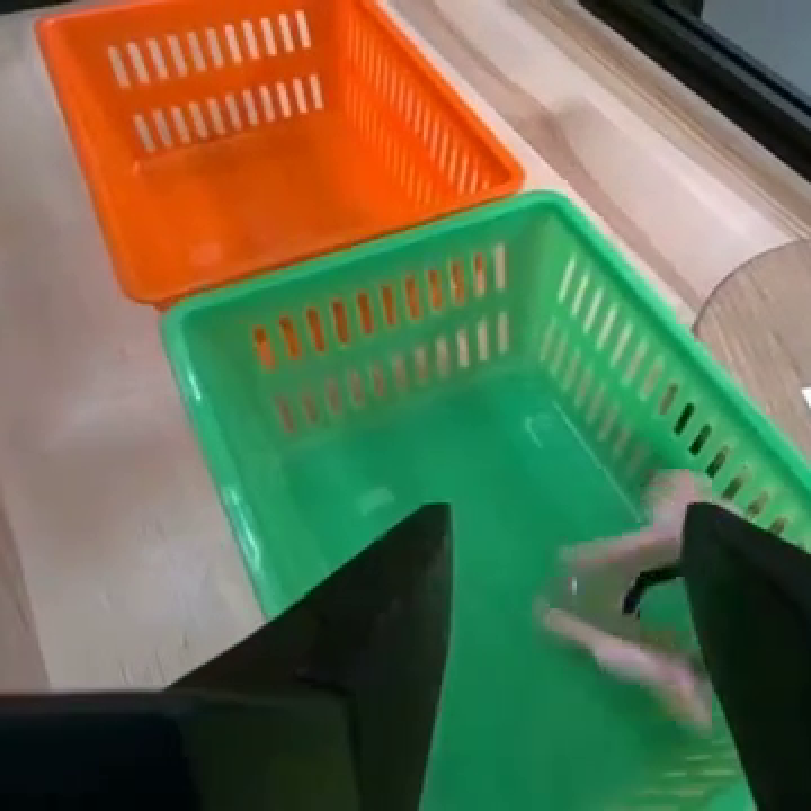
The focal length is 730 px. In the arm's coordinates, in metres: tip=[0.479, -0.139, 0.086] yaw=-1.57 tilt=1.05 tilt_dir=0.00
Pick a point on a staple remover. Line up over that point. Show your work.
Staple remover: pixel (629, 613)
Spot straight below the gripper: (549, 712)
Error right in the picture ≈ 0.020 m
Error up in the picture ≈ 0.022 m
Picture right, in the arm's axes = (cos(yaw), sin(yaw)) = (cos(-1.57), sin(-1.57)) = (0.001, -1.000)
Picture up, in the arm's axes = (-sin(yaw), cos(yaw)) = (1.000, 0.001)
Move = error right × picture right + error up × picture up = 0.020 × (0.001, -1.000) + 0.022 × (1.000, 0.001) = (0.022, -0.020) m
New position = tip + move = (0.479, -0.139) + (0.022, -0.020) = (0.501, -0.159) m
Distance to move = √(0.022² + (-0.020)²) = 0.030 m
Already lined up (within 0.02 m)? 0.030 ≥ 0.02, so no
